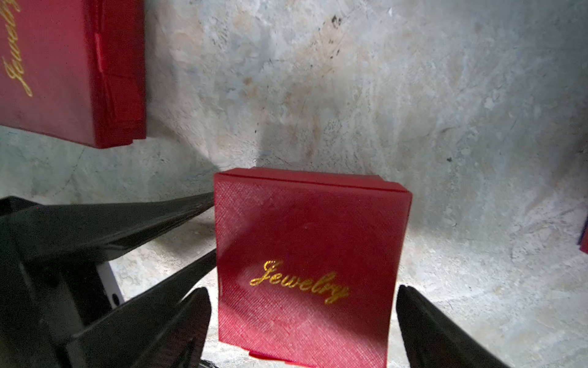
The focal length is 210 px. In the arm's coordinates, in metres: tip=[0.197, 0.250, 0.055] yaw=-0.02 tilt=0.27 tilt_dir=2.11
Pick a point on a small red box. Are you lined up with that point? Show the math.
Small red box: pixel (308, 254)
Going straight down, the gripper lands at: (300, 299)
Error right in the image: about 0.003 m
Error up in the image: about 0.022 m
Image right, in the arm's axes = (cos(yaw), sin(yaw)) = (cos(-0.02), sin(-0.02)) = (1.000, -0.020)
Image up, in the arm's axes = (-sin(yaw), cos(yaw)) = (0.020, 1.000)
Move = error right * image right + error up * image up = 0.003 * (1.000, -0.020) + 0.022 * (0.020, 1.000) = (0.003, 0.022) m
Goal = tip + move = (0.197, 0.250) + (0.003, 0.022) = (0.200, 0.272) m
Length of the move = sqrt(0.003^2 + 0.022^2) = 0.022 m
Lined up (within 0.02 m)? 0.022 >= 0.02, so no
